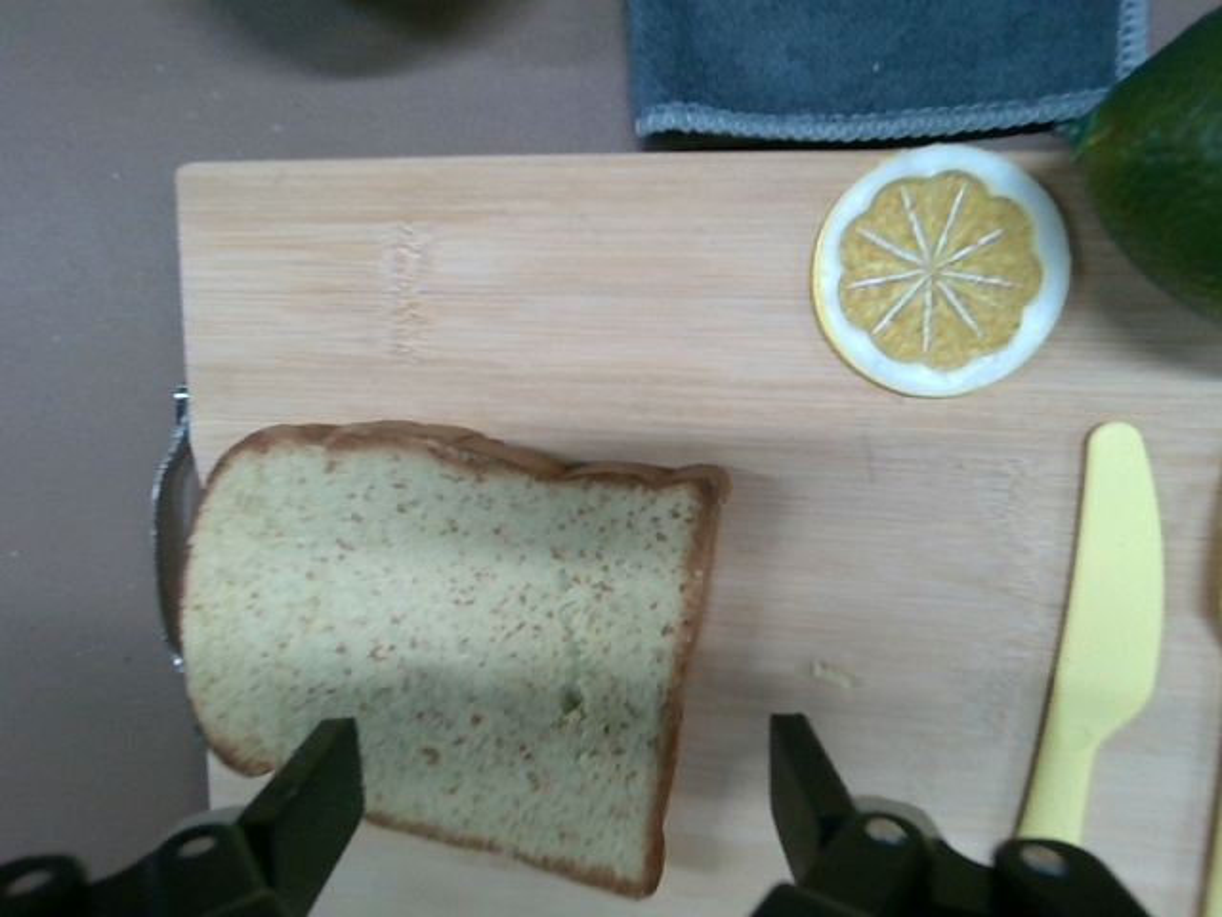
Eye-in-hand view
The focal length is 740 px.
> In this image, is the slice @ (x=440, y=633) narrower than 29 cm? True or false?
True.
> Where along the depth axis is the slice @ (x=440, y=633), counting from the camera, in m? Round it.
~0.20 m.
